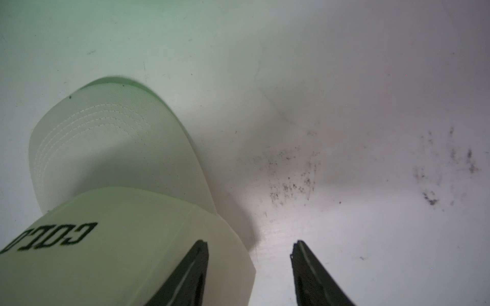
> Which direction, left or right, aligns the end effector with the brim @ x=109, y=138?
Left
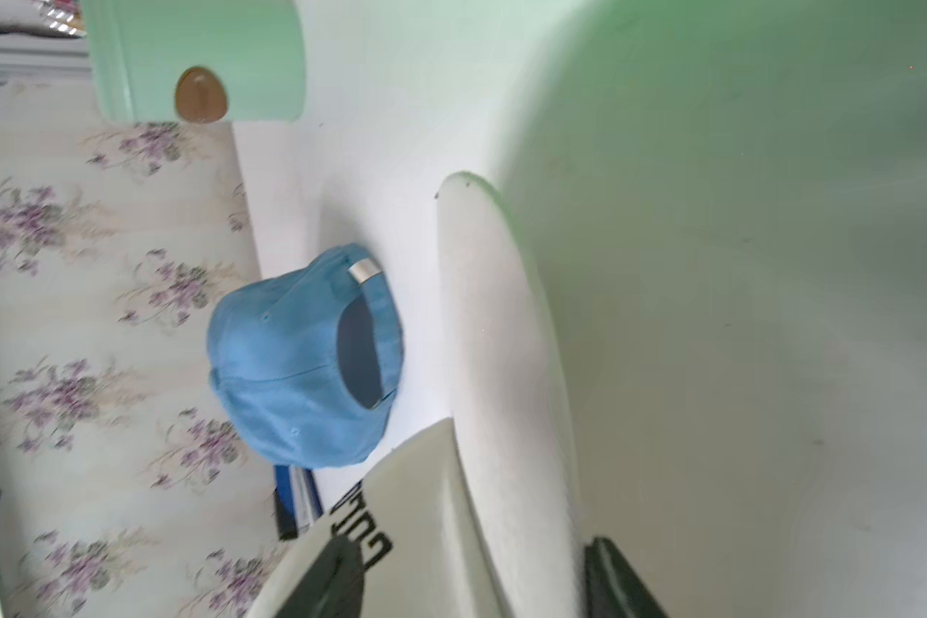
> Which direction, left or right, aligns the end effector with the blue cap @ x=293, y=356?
Left
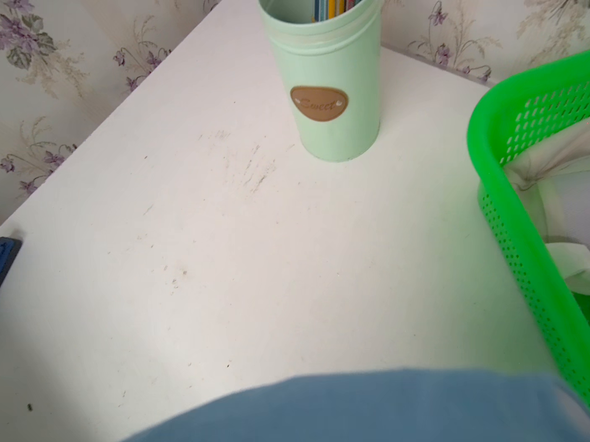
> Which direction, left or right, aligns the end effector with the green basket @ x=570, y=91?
Right
